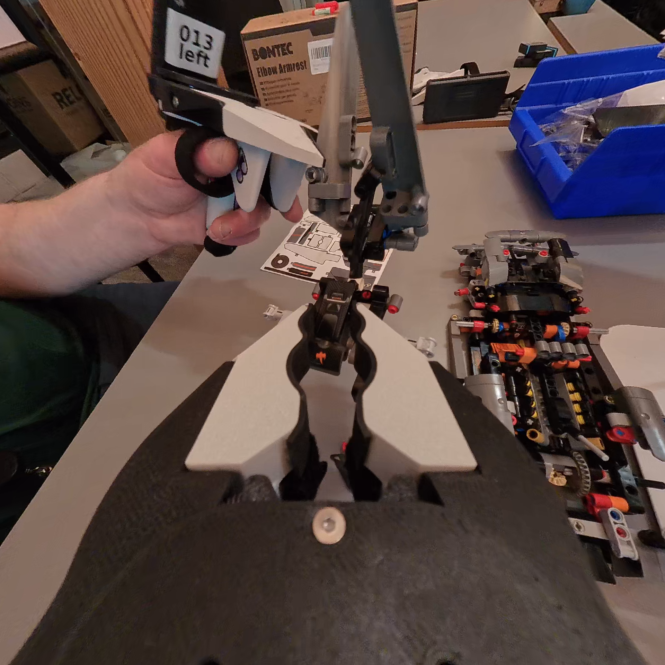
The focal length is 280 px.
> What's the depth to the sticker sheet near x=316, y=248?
37 centimeters
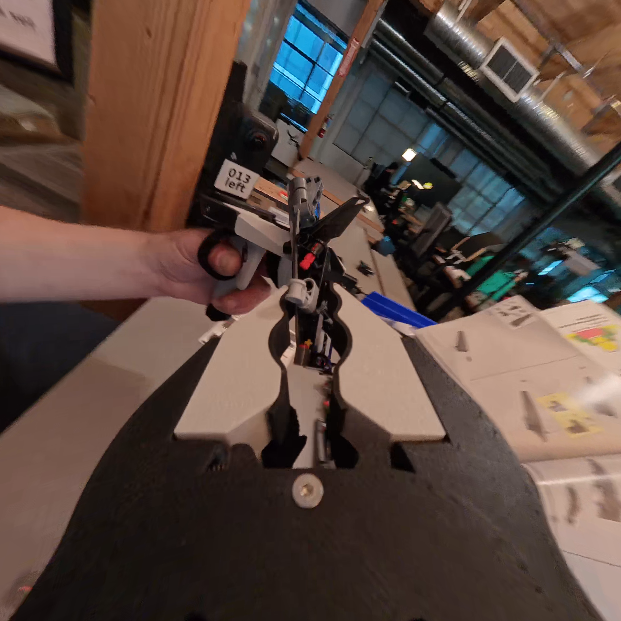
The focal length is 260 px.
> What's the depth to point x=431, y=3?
354 centimeters
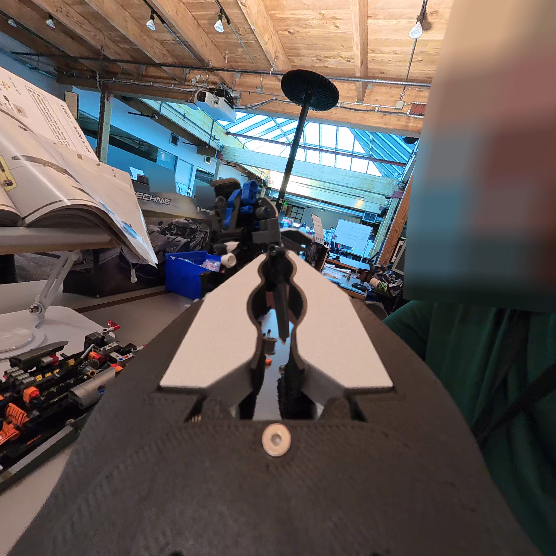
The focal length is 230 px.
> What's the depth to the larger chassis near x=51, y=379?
26 centimeters
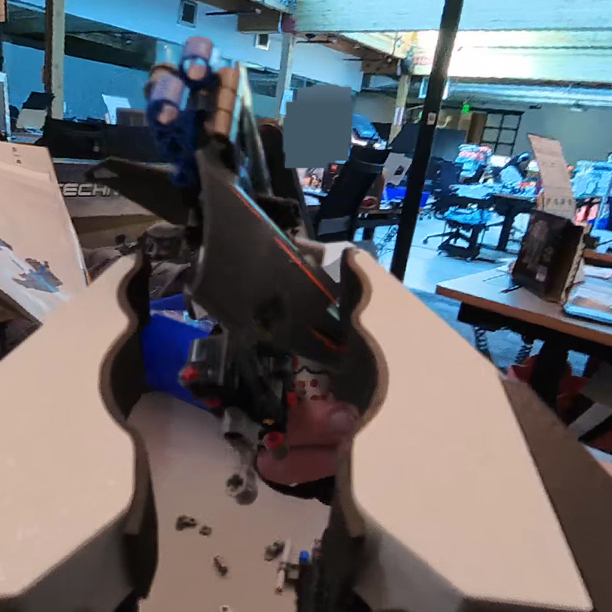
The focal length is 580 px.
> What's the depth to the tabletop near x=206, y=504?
50 centimeters
